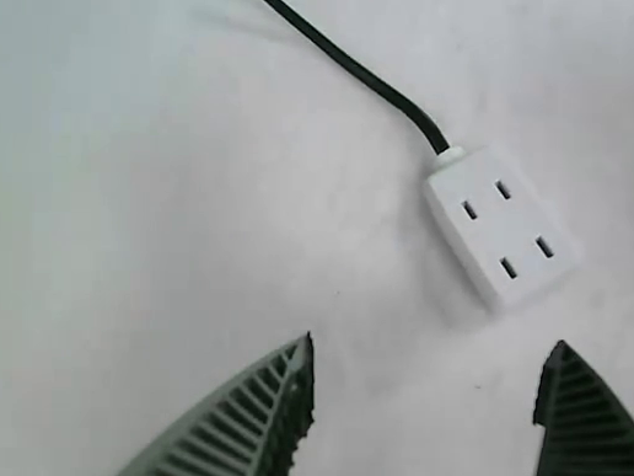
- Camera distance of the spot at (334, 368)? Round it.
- approx. 18cm
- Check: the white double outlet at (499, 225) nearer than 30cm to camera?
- yep
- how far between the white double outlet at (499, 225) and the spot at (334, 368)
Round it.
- approx. 7cm
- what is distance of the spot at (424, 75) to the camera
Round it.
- approx. 22cm
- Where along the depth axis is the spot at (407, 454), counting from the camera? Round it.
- approx. 17cm
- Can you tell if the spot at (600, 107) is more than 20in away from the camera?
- nope
